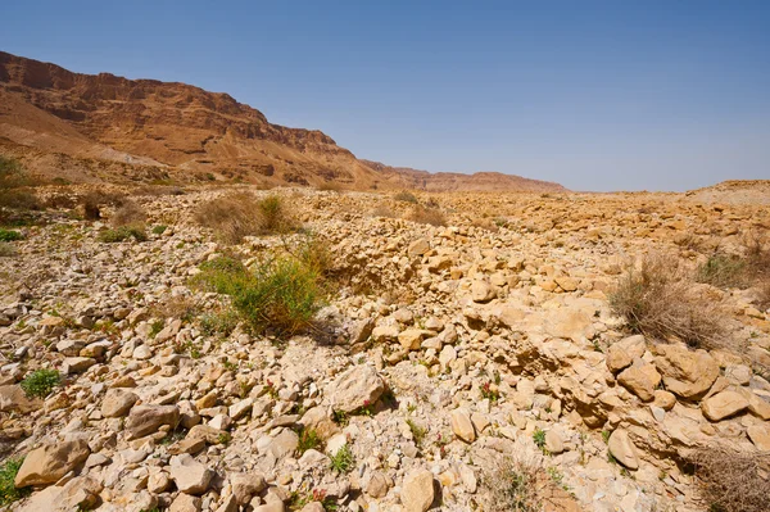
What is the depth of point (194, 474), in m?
2.10
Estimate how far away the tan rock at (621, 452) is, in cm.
242.0
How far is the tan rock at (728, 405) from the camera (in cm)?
222.5
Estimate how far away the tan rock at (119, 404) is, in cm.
263.9
